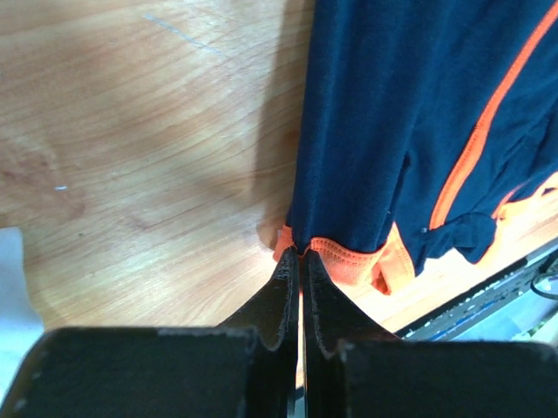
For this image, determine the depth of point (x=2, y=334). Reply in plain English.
About 99 millimeters.
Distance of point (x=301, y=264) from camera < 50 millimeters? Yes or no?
No
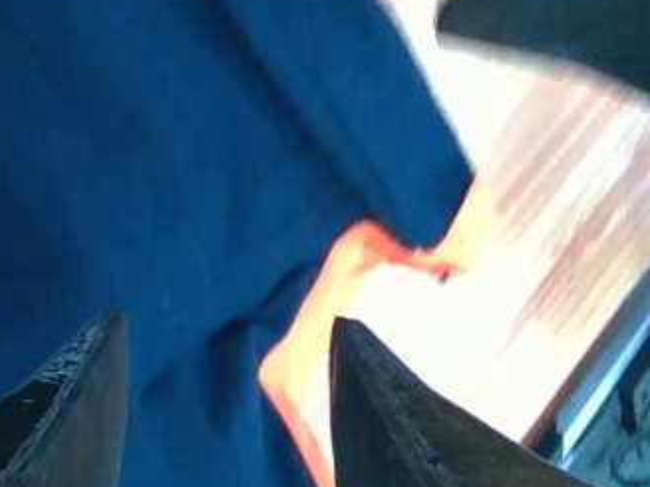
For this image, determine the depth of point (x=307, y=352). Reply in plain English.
About 273 millimeters.
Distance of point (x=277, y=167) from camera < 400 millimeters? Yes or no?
Yes
